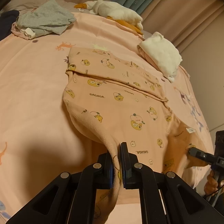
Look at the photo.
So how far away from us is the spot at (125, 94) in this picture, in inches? It's roughly 10.7 in from the lens.
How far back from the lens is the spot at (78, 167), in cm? I'd estimate 13.7 cm.
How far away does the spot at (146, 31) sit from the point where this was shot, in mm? It's 1001 mm away.
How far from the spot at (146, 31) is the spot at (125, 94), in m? That's roughly 1.274 m.
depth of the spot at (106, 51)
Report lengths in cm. It's about 37.3 cm away.
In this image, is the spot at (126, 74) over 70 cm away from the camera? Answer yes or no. no
